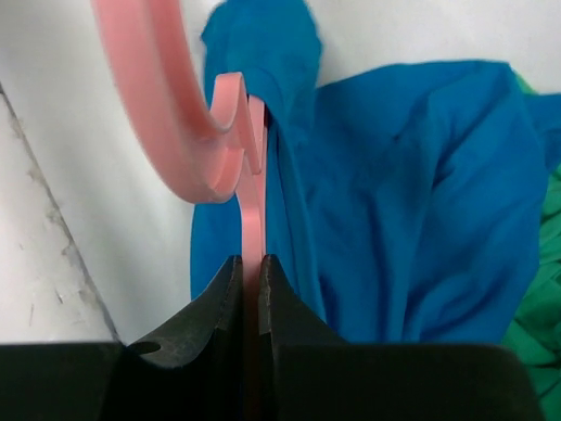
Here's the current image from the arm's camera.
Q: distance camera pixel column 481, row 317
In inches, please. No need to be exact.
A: 12 in
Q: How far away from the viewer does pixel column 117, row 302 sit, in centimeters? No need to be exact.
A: 35 cm
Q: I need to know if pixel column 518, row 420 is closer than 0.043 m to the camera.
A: yes
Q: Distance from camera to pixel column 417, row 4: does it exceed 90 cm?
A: no
